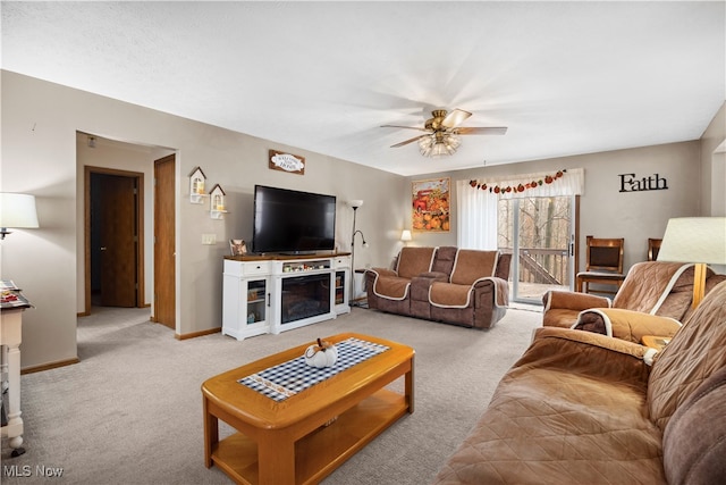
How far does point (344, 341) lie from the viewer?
7.54ft

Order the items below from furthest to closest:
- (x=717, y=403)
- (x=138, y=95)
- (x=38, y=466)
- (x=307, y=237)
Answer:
(x=307, y=237) → (x=138, y=95) → (x=38, y=466) → (x=717, y=403)

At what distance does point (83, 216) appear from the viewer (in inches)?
173

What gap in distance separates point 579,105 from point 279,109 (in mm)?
2825

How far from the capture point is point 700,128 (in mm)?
3766

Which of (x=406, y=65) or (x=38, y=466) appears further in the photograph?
(x=406, y=65)

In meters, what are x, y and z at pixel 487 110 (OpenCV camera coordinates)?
(1.20, -1.27, 3.23)

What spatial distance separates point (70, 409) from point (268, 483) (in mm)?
1687

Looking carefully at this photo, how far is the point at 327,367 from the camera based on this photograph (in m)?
1.83

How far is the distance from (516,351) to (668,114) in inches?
110

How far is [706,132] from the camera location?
12.6 feet

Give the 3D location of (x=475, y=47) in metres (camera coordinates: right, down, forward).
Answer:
(0.72, -1.25, 2.15)

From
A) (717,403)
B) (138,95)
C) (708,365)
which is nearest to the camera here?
(717,403)

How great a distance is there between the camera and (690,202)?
14.0ft

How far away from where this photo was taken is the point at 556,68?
2430 mm

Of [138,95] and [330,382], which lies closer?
[330,382]

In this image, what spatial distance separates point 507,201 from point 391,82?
3.93 meters

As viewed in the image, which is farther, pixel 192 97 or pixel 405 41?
pixel 192 97

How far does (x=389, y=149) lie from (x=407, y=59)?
243cm

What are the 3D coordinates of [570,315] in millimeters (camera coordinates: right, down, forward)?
(1688, 592, 2736)

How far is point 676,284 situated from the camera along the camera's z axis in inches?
90.4

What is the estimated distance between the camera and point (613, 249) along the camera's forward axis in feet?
15.4

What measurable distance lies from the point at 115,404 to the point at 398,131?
357 centimetres
